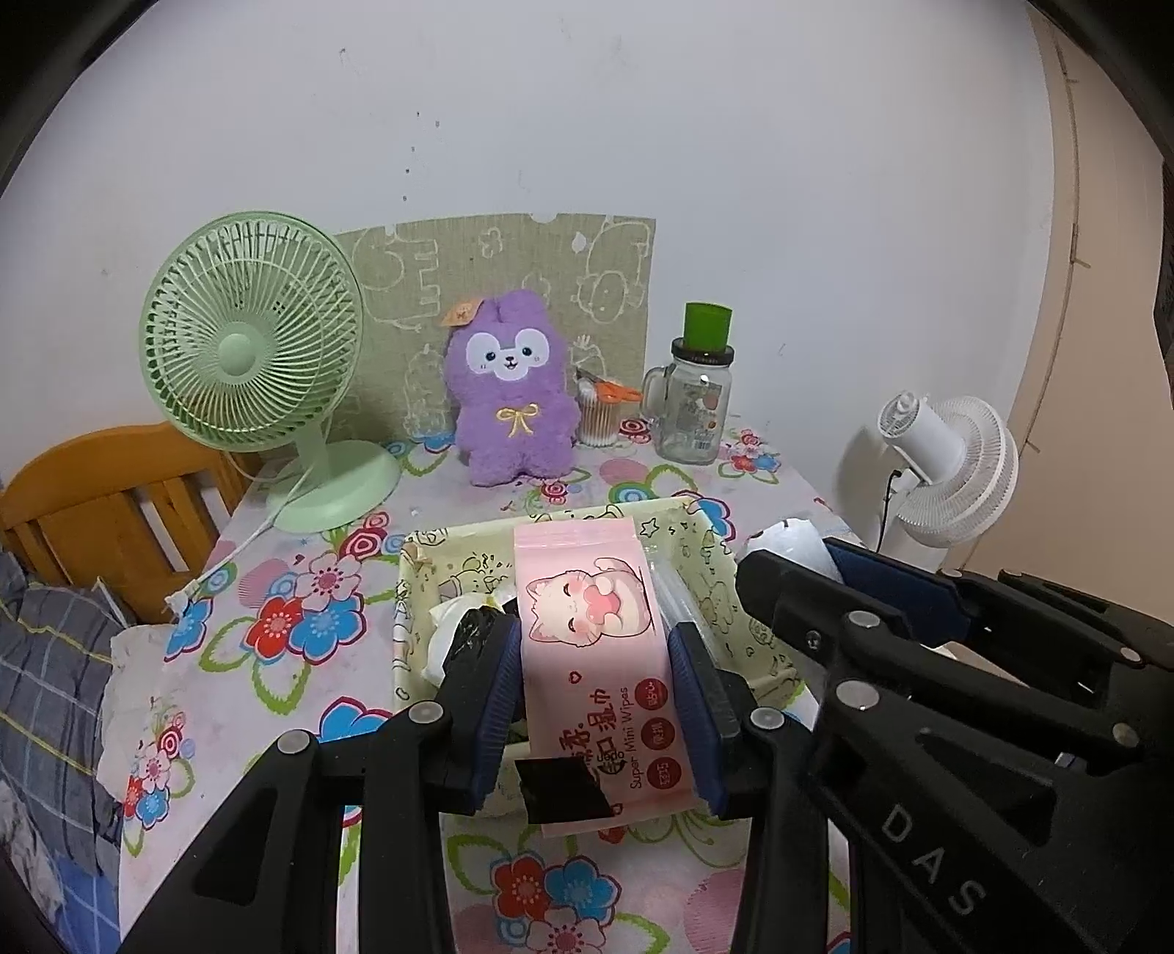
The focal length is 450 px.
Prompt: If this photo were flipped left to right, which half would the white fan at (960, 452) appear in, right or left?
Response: left

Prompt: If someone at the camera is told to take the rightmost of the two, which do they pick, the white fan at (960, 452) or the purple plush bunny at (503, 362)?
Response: the white fan

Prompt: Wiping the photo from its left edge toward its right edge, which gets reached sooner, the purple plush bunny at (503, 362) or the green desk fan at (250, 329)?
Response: the green desk fan

